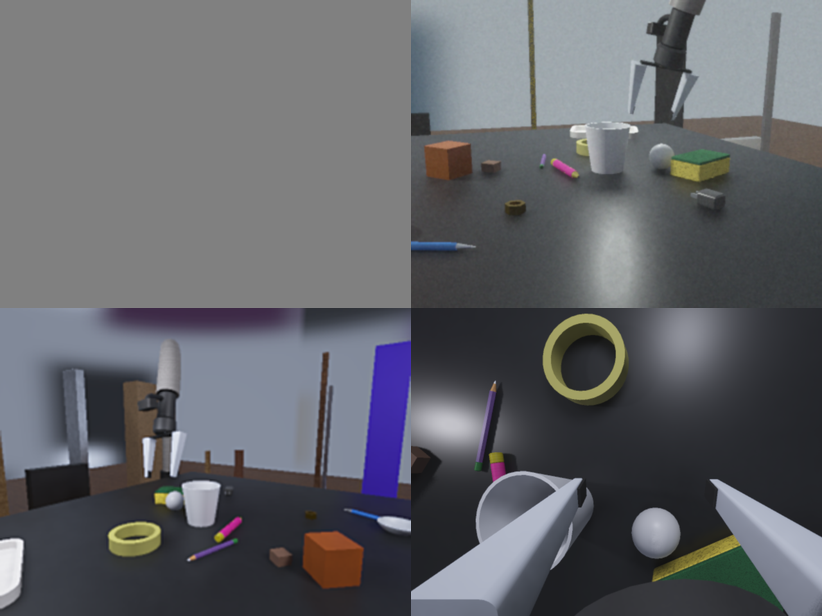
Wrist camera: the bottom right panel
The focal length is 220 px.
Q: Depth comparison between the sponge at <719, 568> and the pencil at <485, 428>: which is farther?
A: the pencil
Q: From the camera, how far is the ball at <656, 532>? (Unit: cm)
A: 20.8 cm
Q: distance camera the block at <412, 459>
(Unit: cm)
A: 31.5 cm
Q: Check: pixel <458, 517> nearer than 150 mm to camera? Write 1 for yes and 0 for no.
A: 0
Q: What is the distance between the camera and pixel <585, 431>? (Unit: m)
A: 0.278 m
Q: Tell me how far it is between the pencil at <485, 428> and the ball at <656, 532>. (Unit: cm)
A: 24.9 cm
